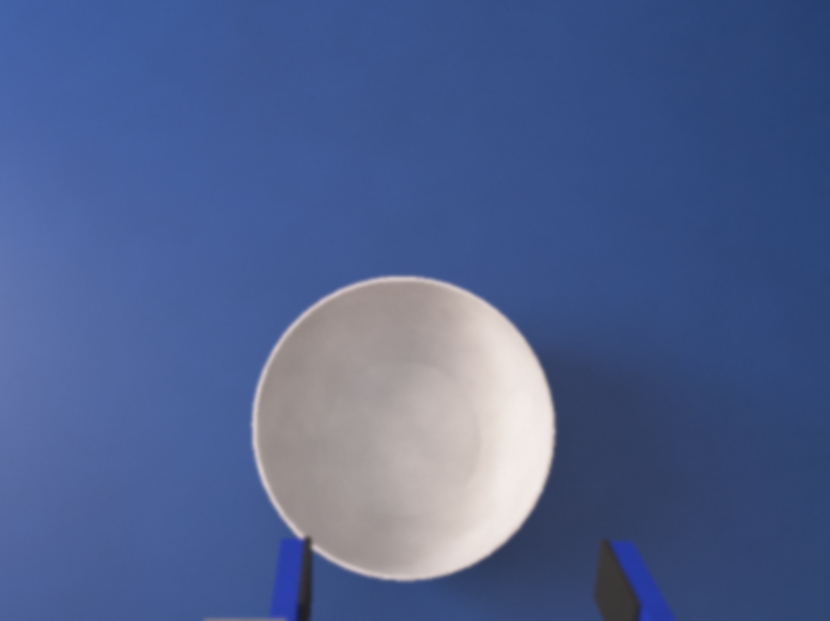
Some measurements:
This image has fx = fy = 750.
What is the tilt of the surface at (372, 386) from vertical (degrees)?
90
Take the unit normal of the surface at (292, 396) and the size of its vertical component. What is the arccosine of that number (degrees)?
63
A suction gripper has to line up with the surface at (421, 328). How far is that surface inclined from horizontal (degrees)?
56
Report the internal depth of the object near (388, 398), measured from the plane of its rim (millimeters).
55
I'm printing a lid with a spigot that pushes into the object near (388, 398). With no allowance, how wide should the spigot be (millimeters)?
124
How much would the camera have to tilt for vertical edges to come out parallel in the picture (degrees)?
73
